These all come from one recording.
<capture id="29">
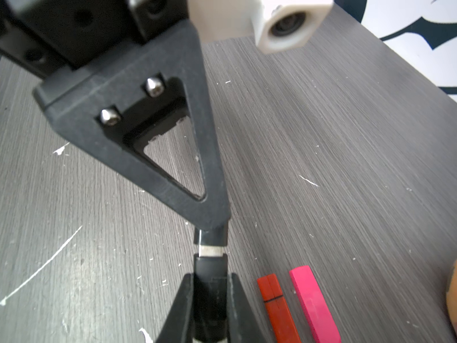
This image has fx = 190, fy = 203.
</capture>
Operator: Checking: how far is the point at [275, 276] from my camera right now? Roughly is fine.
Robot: Approx. 171 millimetres.
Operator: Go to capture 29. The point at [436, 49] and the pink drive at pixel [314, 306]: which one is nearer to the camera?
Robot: The pink drive at pixel [314, 306].
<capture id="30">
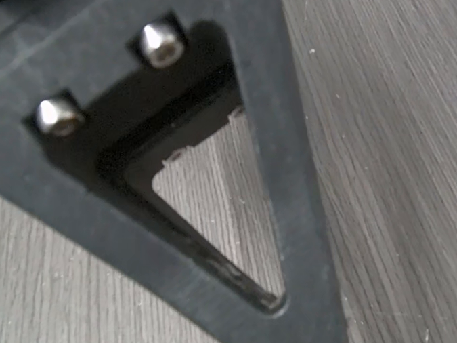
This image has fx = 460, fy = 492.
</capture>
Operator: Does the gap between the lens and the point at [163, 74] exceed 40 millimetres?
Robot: Yes.
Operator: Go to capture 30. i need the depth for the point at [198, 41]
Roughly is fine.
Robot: Approx. 83 millimetres.
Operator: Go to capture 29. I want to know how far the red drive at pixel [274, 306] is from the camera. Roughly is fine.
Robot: Approx. 159 millimetres.
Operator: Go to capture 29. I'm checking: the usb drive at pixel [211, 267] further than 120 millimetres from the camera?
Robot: No.
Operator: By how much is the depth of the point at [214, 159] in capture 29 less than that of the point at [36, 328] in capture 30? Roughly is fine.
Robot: 108 millimetres.
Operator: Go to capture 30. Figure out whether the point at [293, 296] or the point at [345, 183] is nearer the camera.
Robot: The point at [293, 296].
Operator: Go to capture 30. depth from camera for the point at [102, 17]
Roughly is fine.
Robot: Approx. 79 millimetres.
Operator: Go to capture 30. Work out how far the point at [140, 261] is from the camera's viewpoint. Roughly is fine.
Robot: Approx. 85 millimetres.
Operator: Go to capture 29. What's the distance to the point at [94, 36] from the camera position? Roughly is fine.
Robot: Approx. 63 millimetres.
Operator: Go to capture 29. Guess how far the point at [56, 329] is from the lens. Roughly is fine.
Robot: Approx. 134 millimetres.
